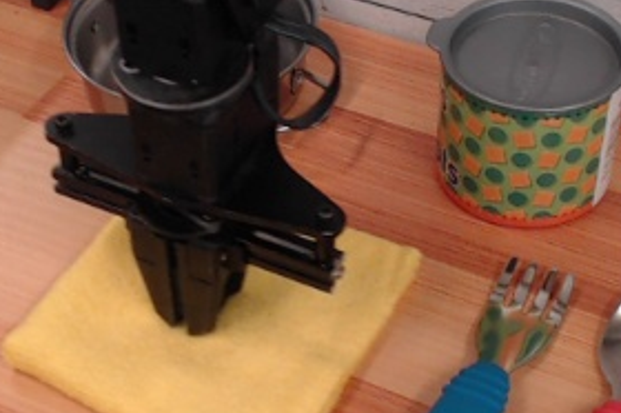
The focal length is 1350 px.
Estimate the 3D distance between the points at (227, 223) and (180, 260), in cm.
3.8
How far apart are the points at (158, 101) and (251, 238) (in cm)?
6.7
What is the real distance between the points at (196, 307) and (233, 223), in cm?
4.0
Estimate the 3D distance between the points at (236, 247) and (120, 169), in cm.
4.3
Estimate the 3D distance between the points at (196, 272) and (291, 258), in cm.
3.3
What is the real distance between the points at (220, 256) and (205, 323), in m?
0.039
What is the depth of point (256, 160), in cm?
42.3
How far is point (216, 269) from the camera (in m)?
0.424
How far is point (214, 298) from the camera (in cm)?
43.6
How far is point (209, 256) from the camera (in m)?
0.421
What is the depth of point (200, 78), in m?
0.375
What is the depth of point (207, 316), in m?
0.446
